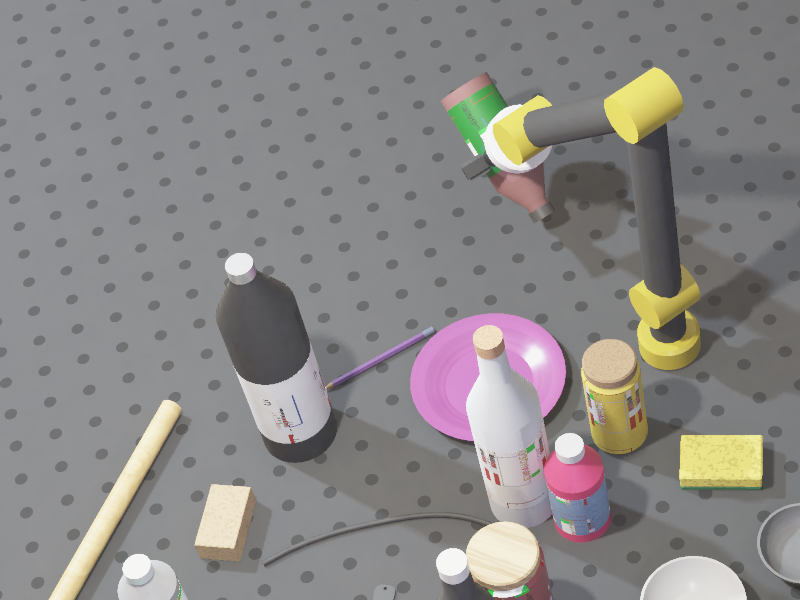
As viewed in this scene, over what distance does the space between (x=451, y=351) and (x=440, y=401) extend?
0.231 feet

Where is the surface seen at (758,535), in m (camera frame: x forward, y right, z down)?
(2.150, 0.378, 0.248)

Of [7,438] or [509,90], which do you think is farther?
[509,90]

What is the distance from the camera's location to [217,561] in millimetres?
2273

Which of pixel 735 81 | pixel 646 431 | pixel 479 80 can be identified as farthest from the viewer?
pixel 735 81

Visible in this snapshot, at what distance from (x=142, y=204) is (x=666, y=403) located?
749 mm

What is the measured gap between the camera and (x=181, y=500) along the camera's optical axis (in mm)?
2331

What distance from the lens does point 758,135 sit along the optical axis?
2.521 metres

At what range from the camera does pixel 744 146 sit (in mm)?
2514

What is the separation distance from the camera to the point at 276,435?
2.297 m

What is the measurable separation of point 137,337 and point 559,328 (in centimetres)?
51.7

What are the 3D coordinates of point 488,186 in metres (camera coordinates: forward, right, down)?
(2.544, 0.110, -0.142)

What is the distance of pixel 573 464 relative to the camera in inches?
83.50

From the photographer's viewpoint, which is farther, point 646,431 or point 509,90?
point 509,90

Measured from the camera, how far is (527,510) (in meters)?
2.205

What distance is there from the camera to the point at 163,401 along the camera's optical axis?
2394mm

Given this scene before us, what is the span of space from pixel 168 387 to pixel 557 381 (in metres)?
0.469
